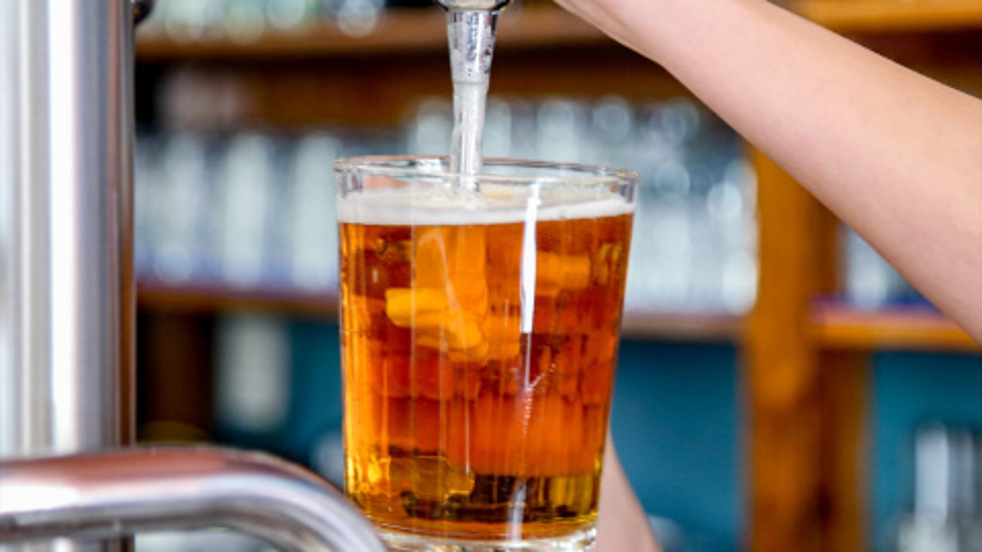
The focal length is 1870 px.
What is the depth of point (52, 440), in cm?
49.8
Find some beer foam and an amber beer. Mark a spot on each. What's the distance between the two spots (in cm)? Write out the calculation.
Beer foam: at (475, 205), depth ~ 54.2 cm
Amber beer: at (479, 362), depth ~ 54.3 cm
Offset across the image ~ 4.6 cm
Depth offset = 54.3 - 54.2 = 0.1 cm
Distance = sqrt(offset across the image**2 + depth offset**2) = sqrt(4.6**2 + 0.1**2) = 4.6 cm
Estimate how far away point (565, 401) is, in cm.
54.7
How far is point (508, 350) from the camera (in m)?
0.543
